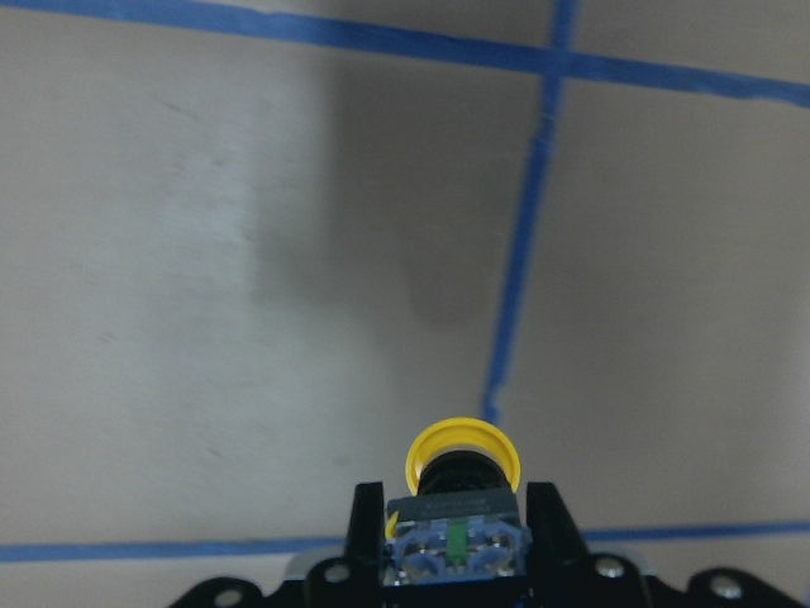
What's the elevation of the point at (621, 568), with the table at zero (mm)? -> 163 millimetres
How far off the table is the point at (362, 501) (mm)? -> 125 millimetres
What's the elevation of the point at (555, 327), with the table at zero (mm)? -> 0 millimetres
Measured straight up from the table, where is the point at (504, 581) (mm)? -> 152 millimetres
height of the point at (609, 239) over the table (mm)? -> 0 millimetres
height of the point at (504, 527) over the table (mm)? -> 139 millimetres
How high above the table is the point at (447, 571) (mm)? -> 148 millimetres
